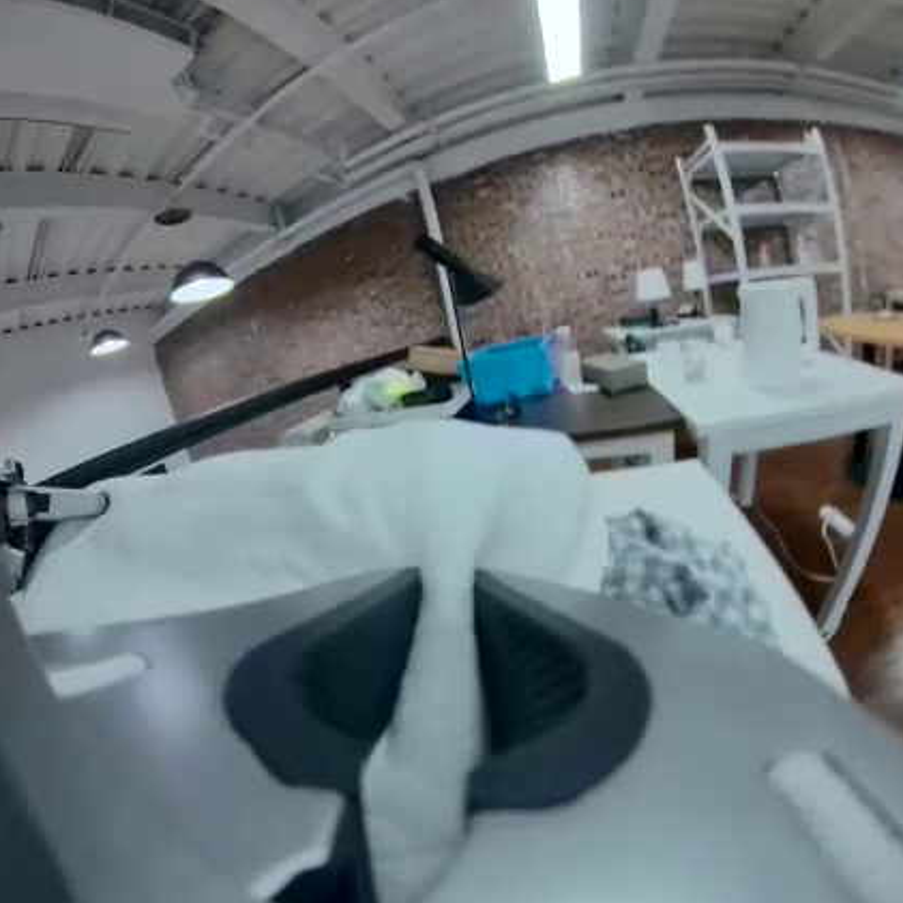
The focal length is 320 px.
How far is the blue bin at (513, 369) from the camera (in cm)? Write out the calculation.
Actual size ≈ 24.6 cm
Edge pixels: (473, 378), (549, 364)
Size in the image = sqrt((549 - 473)^2 + (378 - 364)^2) = 77 px
Depth = focal length * actual size / size in the image = 320 * 24.6 / 77 = 102.2 cm
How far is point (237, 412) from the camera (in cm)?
100.2
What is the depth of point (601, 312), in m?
2.479
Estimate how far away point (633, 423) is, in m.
0.621
